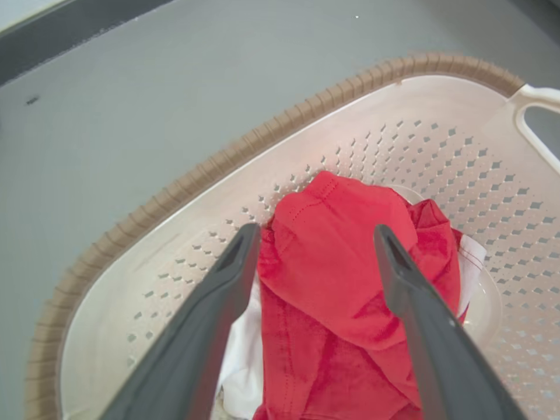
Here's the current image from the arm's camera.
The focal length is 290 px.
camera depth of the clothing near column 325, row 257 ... 17 centimetres.
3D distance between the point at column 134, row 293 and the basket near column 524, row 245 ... 27 centimetres.
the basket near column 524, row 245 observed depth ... 19 centimetres.
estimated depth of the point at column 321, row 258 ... 17 centimetres.
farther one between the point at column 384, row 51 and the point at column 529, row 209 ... The point at column 384, row 51.
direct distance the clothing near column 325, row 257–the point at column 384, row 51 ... 29 centimetres.
